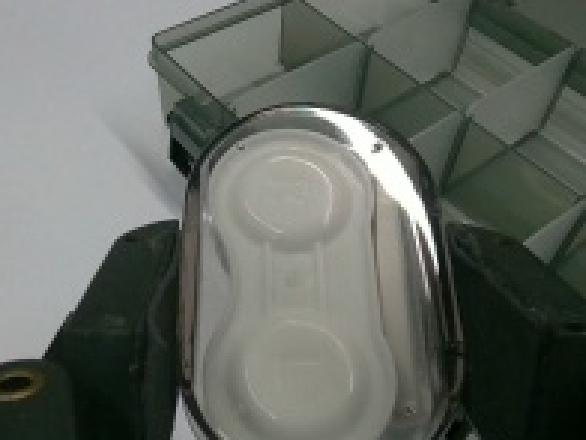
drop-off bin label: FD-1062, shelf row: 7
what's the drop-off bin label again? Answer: the drop-off bin label is FD-1062.
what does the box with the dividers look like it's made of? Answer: it looks like it's made of see-through plastic.
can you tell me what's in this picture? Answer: a clear rounded case with a white insert sits between two dark gripper fingers, with a see-through divided organiser box behind it on a pale surface.
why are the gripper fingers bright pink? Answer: they aren't pink, the gripper fingers are a dark, nearly black colour.
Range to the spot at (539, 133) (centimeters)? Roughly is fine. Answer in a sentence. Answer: The camera sees the spot at (539, 133) at a depth of 28cm.
